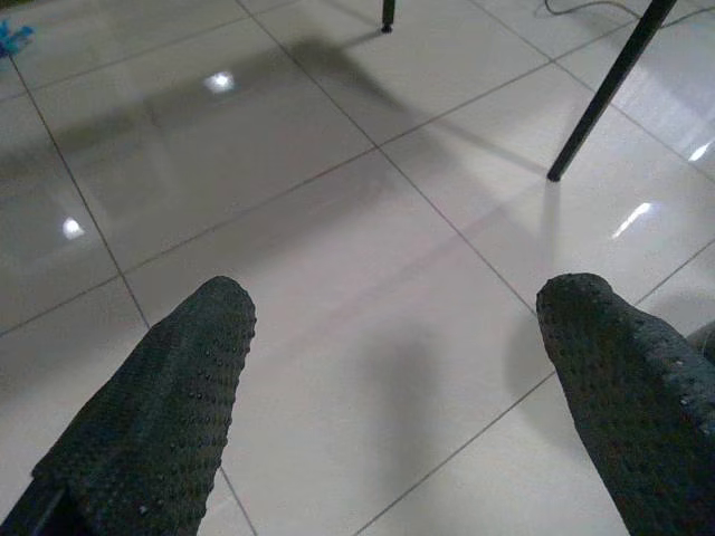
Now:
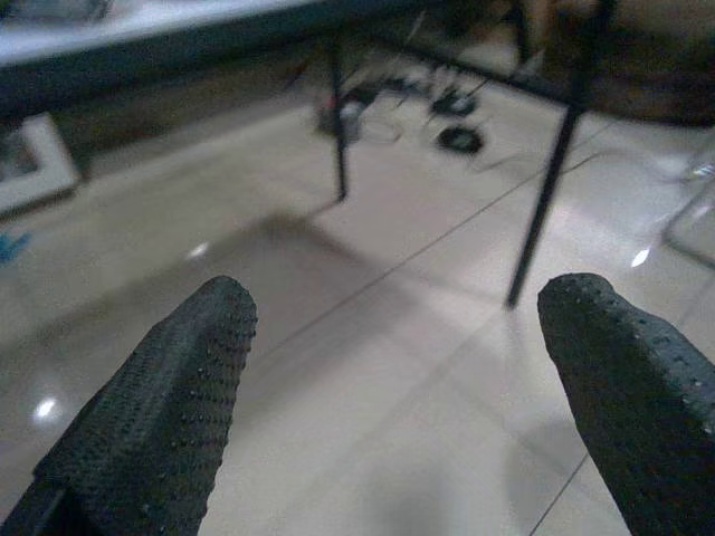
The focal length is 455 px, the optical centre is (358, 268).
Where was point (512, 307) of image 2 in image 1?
[555, 179]
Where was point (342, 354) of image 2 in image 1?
[364, 204]
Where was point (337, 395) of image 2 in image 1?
[354, 245]
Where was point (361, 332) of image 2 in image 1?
[387, 183]
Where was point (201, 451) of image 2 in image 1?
on the gripper
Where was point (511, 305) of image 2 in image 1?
[554, 177]
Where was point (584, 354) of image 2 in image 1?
on the gripper
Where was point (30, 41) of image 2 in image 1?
out of view
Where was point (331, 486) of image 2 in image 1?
[337, 330]
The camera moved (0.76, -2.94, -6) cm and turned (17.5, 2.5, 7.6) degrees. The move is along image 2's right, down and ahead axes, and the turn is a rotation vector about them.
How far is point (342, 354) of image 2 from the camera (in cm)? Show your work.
In image 1: (364, 204)
Lens distortion: small
With the camera's turn undone = (364, 204) rotated by (-17.5, -2.5, -7.6) degrees = (345, 345)
Shift in y = 345 - 354 = -9 px, too small to triangulate
Depth by eye ≈ 93.0 cm
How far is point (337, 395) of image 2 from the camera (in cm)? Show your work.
In image 1: (354, 245)
Lens distortion: small
With the camera's turn undone = (354, 245) rotated by (-17.5, -2.5, -7.6) degrees = (340, 388)
Shift in y = 388 - 395 = -7 px, too small to triangulate
Depth by eye ≈ 86.6 cm
